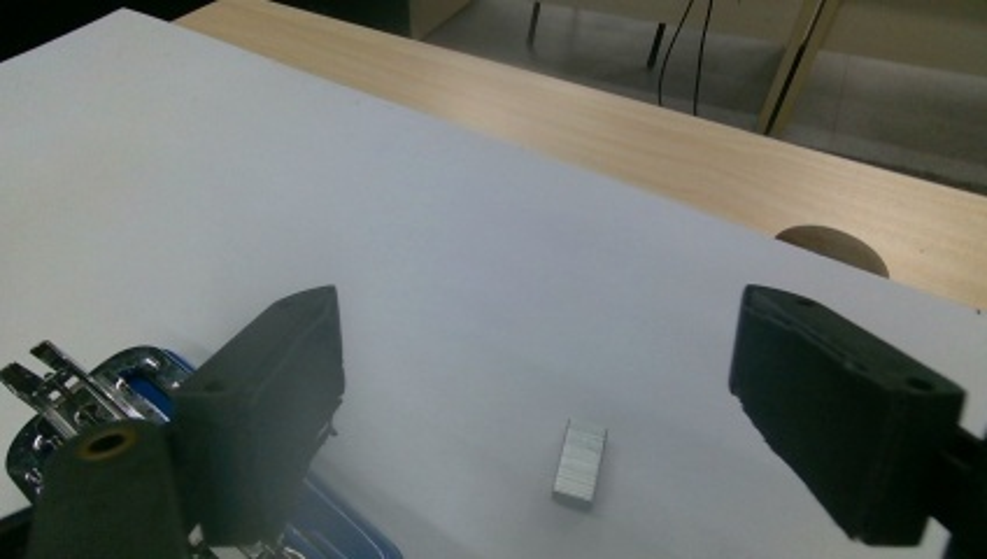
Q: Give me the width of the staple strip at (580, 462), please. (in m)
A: 0.012 meters
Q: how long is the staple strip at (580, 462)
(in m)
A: 0.024 meters
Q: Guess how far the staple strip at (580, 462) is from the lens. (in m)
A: 0.155 meters
